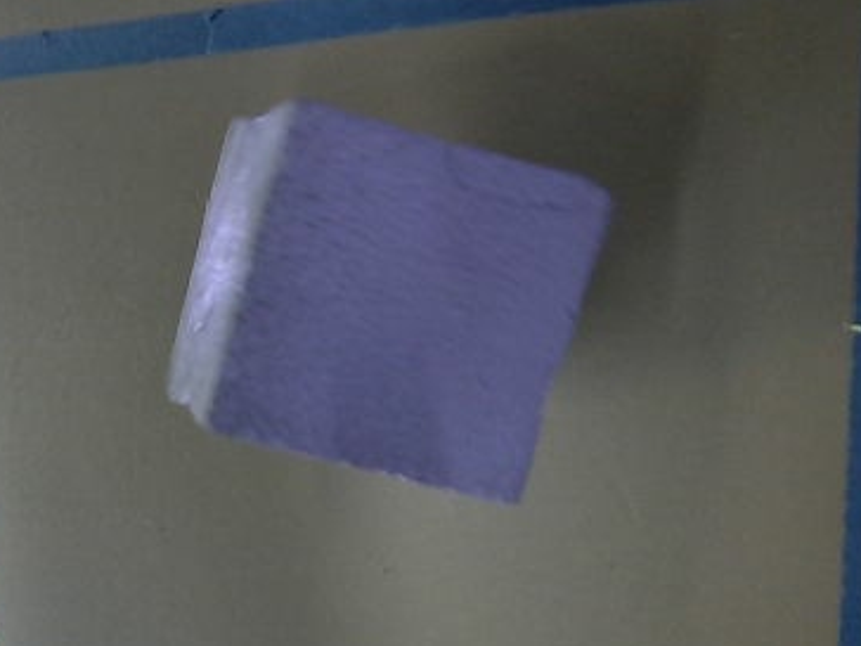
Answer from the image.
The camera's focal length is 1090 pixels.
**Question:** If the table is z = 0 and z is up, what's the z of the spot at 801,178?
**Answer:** Its height is 0.0 inches.

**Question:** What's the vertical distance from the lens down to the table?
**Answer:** It's 10.0 inches up.

